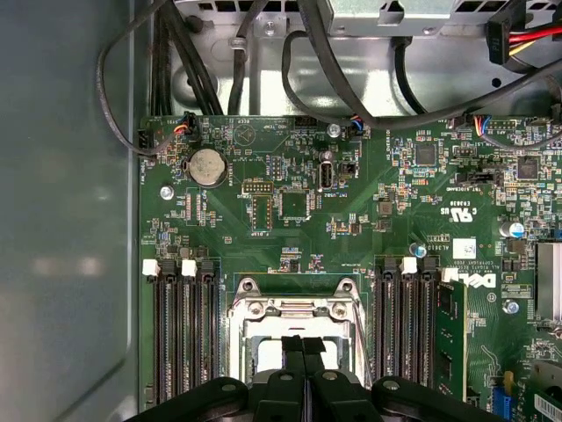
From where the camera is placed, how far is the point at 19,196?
0.370ft

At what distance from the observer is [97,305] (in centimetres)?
16.1

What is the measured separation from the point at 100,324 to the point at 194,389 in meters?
0.084

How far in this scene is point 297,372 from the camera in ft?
0.379

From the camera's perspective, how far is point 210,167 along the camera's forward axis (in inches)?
7.51

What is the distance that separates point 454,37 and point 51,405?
0.275 metres

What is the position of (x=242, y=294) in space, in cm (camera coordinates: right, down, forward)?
(-2.1, 4.5, 19.5)

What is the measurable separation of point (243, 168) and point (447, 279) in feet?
0.404

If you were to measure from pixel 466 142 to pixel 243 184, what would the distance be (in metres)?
0.129

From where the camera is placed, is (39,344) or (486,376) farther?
(486,376)

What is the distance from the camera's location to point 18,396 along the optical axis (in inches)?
4.44

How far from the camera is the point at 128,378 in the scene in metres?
0.189

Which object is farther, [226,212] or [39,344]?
[226,212]

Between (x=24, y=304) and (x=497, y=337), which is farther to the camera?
(x=497, y=337)

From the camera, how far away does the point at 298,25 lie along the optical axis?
209 millimetres

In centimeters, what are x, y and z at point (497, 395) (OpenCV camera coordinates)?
(12.1, 10.0, 19.1)

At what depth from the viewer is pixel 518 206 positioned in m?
0.195

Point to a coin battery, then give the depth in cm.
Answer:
[207,164], 19.1 cm
